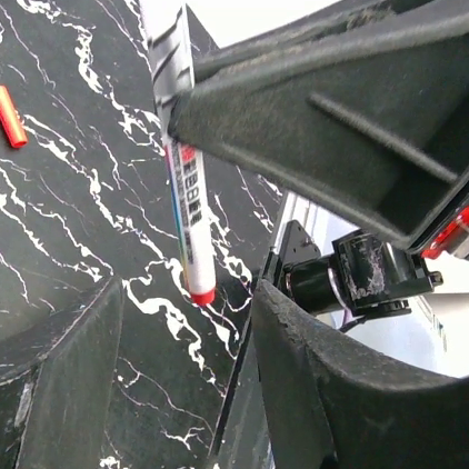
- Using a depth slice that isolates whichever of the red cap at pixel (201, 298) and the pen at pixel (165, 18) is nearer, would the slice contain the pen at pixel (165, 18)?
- yes
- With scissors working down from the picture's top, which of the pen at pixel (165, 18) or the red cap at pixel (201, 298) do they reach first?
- the pen
